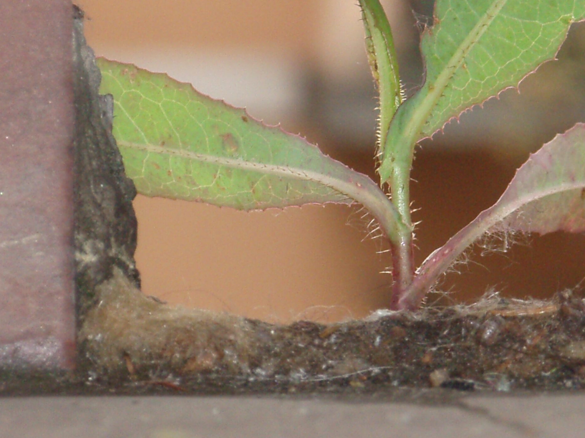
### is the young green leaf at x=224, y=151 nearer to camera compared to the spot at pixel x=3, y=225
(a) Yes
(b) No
b

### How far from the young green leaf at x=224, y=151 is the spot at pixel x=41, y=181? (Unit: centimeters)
3.2 cm.

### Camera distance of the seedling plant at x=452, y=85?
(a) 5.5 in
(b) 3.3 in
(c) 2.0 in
a

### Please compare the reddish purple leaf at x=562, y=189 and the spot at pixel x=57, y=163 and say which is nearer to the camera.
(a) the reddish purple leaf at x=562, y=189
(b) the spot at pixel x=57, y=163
b

